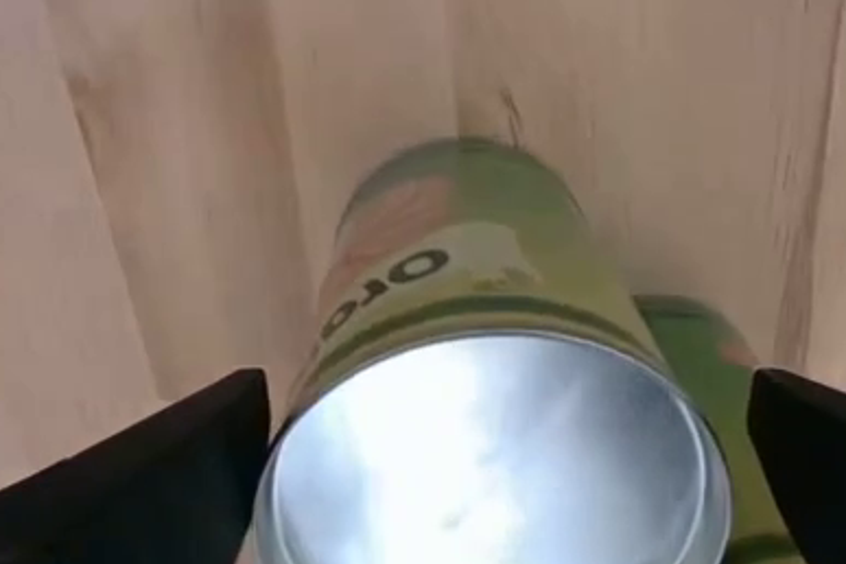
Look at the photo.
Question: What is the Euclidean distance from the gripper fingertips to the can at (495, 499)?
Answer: 0.7 inches

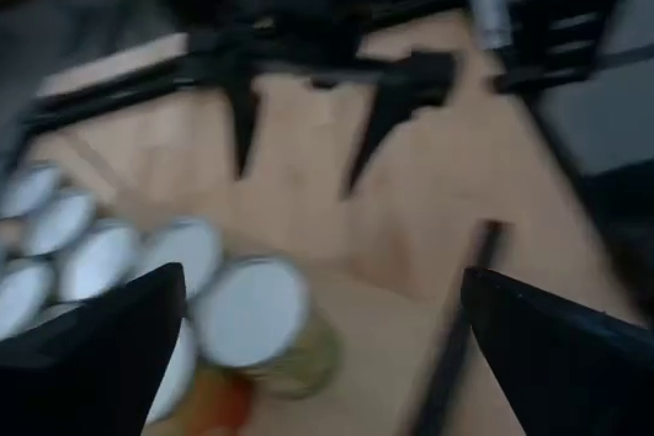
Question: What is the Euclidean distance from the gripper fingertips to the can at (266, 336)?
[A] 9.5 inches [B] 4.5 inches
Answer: [B] 4.5 inches

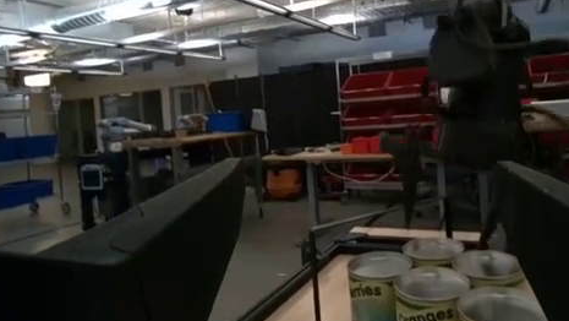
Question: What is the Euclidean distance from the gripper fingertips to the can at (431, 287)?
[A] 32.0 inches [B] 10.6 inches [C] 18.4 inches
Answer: [B] 10.6 inches

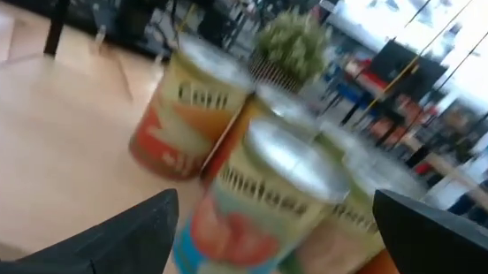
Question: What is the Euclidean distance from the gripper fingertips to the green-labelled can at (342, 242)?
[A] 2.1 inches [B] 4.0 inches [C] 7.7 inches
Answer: [B] 4.0 inches

